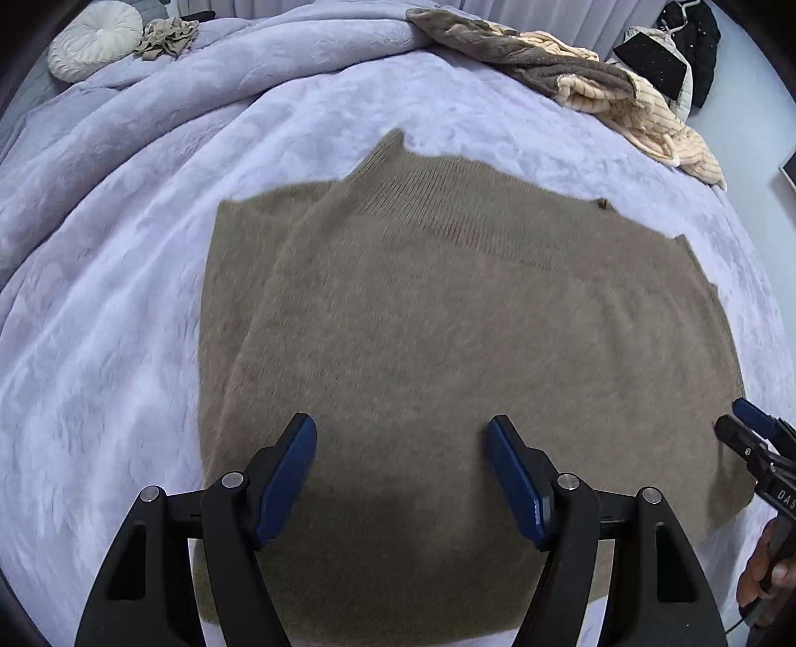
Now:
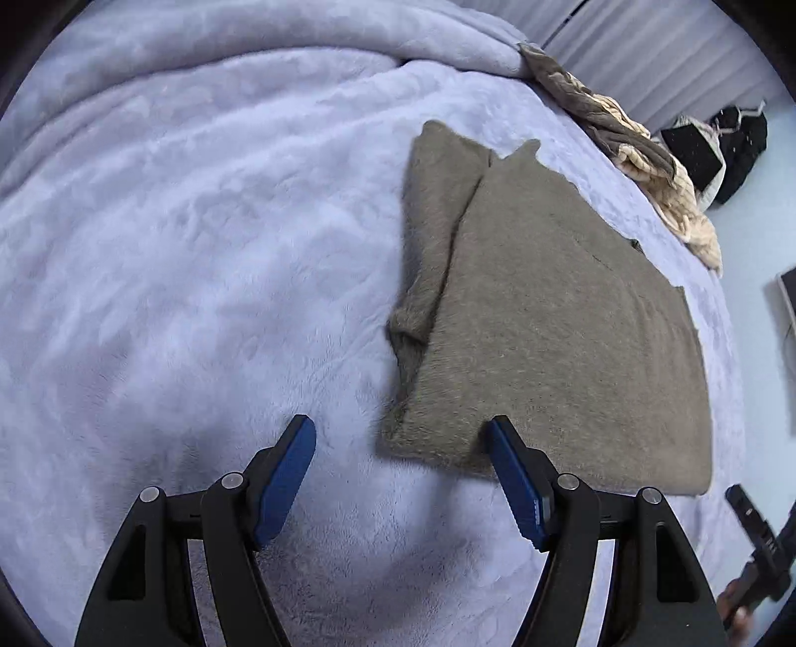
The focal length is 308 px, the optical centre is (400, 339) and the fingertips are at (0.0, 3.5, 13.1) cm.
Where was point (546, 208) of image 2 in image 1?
[419, 228]
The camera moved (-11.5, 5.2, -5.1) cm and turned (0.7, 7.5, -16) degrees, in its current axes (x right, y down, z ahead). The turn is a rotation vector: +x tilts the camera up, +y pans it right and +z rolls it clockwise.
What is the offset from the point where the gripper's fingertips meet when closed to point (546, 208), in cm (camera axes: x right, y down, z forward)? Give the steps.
In image 1: (419, 228)
Lens distortion: too large to triangulate
Depth by eye: about 22.0 cm
Right of the camera: about 12.2 cm
Down from the camera: about -11.0 cm
Offset = (right, down, depth) - fingertips = (12.2, -11.0, 22.0) - (0.0, 3.5, 13.1) = (12.2, -14.5, 8.9) cm
Is that point where the fingertips would close? no
